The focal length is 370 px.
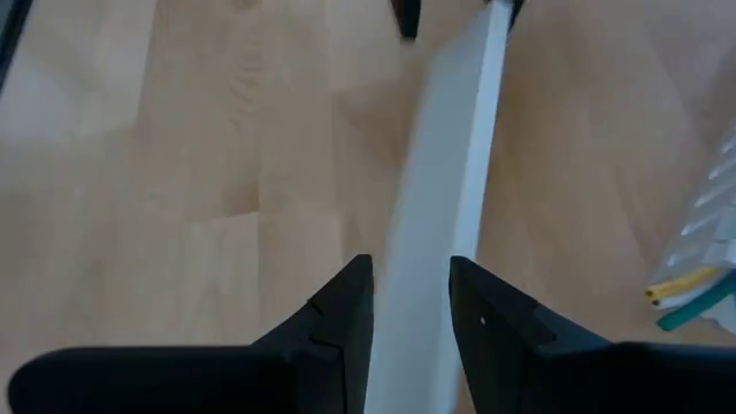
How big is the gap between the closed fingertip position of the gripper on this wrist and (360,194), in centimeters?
8.9

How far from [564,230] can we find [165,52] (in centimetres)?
27.4

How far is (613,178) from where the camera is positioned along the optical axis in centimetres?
17.6

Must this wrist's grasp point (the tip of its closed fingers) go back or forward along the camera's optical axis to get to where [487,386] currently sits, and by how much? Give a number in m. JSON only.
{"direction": "back", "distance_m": 0.034}

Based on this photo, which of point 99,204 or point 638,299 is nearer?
point 638,299

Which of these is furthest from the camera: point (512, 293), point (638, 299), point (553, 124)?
point (553, 124)

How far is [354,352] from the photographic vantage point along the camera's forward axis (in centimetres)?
7.2

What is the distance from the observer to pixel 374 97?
213mm

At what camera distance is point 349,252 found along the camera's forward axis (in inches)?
7.12

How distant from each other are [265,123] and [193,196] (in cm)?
5.8

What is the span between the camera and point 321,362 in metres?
0.049

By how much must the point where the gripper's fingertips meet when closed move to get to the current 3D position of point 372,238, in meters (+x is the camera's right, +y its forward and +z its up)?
(-0.010, 0.073, 0.004)

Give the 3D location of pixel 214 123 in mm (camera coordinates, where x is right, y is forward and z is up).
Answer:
(-94, 225, 51)

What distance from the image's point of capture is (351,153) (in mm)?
203

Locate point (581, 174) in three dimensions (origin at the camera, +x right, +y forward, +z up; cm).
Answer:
(10.2, 17.9, 1.6)

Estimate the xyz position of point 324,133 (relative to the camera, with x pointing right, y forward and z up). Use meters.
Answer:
(-0.025, 0.209, 0.042)

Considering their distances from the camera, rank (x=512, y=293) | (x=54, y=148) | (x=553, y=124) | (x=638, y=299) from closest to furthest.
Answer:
(x=512, y=293) → (x=638, y=299) → (x=553, y=124) → (x=54, y=148)

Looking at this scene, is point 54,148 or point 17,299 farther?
point 54,148

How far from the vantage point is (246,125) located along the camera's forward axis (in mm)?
220

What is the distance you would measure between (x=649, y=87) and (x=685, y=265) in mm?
99

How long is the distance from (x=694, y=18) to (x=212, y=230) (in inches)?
11.02

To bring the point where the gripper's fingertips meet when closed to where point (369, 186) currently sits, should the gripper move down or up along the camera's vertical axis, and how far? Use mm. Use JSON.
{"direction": "up", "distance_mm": 30}

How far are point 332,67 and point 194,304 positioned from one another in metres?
0.154

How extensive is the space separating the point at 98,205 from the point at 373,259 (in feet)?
0.550

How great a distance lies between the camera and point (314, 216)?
19.2 cm

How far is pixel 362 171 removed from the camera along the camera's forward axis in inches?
7.79

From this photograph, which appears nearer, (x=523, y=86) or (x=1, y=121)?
(x=523, y=86)
